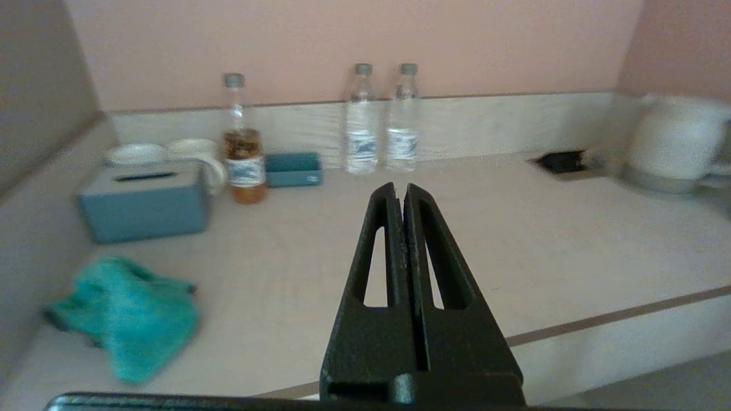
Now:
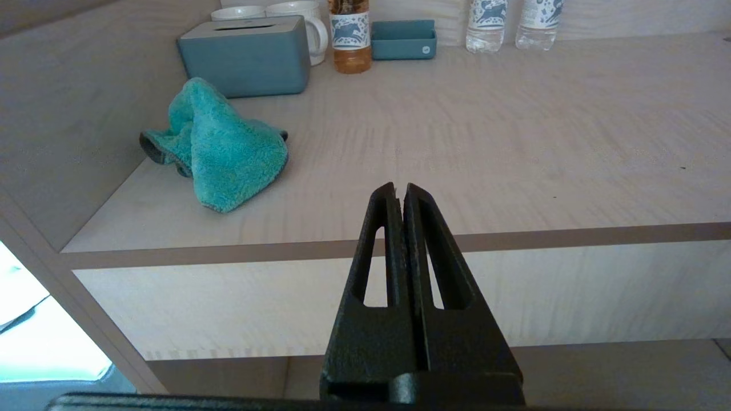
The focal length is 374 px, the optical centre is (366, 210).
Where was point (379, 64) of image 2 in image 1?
[274, 192]
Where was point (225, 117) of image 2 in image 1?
[139, 293]
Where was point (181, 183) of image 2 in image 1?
[93, 355]
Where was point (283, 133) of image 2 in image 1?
[191, 289]
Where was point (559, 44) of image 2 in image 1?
[420, 164]
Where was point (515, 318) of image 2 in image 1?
out of view
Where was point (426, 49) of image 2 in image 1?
[314, 178]
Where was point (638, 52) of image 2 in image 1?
[474, 172]
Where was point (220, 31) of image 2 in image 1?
[121, 182]
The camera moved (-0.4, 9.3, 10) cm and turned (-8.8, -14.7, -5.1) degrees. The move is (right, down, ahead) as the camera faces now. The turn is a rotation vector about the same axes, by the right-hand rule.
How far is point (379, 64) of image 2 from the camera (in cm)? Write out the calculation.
Match in image 1: (274, 192)
Lens distortion: small
Corrected for the turn = (274, 192) rotated by (8.8, 14.7, 5.1) degrees = (375, 131)
Parallax in y = 131 − 64 = 67 px
Pixels from centre = 131 − 210 = -79 px
Depth = (focal length × move down − pixels from centre × move ahead) / parallax = (374 × 9.3 − (-79) × 10) / 67 = (3478.2 − (-790)) / 67 = 4268.2 / 67 = 63.7 cm
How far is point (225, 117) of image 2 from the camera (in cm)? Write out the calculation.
Match in image 1: (139, 293)
Lens distortion: small
Corrected for the turn = (139, 293) rotated by (8.8, 14.7, 5.1) degrees = (254, 214)
Parallax in y = 214 − 117 = 97 px
Pixels from centre = 214 − 210 = 4 px
Depth = (focal length × move down − pixels from centre × move ahead) / parallax = (374 × 9.3 − 4 × 10) / 97 = (3478.2 − 40) / 97 = 3438.2 / 97 = 35.4 cm
